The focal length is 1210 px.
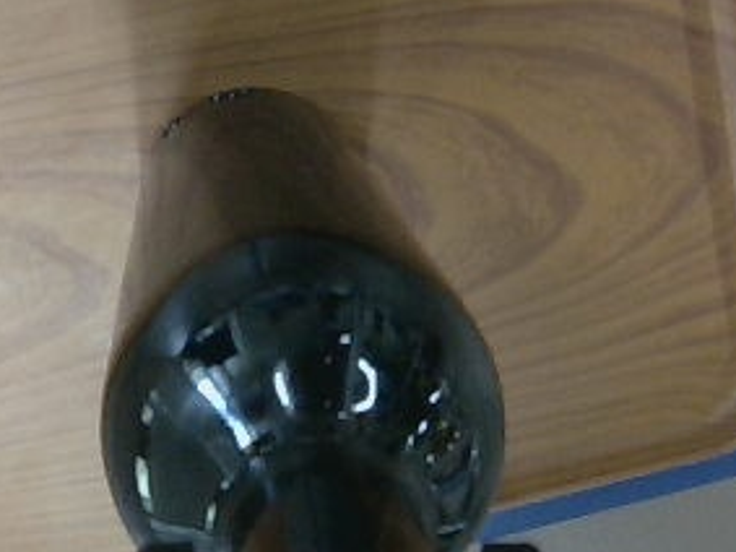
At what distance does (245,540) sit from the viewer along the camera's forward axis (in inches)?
6.87

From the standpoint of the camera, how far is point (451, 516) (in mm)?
199

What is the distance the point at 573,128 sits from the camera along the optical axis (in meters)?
0.371

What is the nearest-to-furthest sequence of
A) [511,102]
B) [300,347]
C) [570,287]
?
[300,347] < [511,102] < [570,287]

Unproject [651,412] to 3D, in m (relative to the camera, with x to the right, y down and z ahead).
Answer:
(0.091, 0.044, 0.409)

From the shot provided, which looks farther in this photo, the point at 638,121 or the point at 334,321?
the point at 638,121

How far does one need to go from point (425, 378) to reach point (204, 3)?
0.580ft

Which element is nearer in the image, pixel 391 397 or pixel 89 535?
pixel 391 397

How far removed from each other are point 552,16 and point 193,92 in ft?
0.354

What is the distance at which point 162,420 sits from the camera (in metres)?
0.195

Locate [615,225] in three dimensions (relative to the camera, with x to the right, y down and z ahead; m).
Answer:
(0.076, -0.016, 0.384)

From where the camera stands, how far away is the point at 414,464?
0.192 meters

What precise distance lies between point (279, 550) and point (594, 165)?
238 mm

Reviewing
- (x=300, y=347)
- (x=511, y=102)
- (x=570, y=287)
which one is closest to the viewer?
(x=300, y=347)

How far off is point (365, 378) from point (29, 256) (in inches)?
7.56

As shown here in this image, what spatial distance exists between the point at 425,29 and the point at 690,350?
138mm

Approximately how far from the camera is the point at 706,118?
1.238ft

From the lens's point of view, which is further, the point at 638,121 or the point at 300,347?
the point at 638,121

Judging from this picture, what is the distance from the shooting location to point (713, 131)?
379 mm

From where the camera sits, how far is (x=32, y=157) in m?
0.346

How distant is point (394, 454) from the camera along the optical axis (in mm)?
189

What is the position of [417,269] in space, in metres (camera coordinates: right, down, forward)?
(0.009, -0.001, 0.217)

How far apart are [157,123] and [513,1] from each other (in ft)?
0.363
